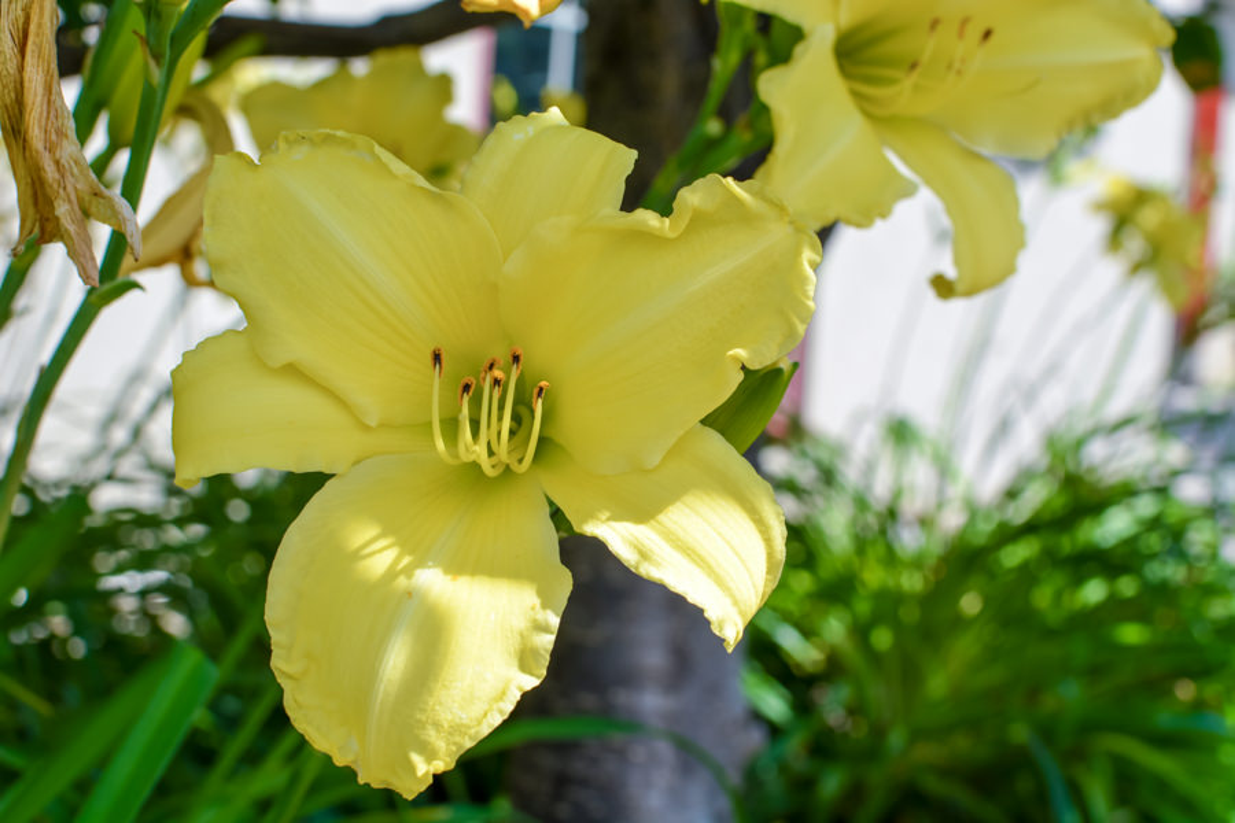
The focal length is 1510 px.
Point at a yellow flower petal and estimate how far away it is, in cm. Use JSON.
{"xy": [412, 612], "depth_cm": 28.5}
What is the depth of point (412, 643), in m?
0.281
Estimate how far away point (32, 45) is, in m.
0.277
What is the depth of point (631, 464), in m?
0.300
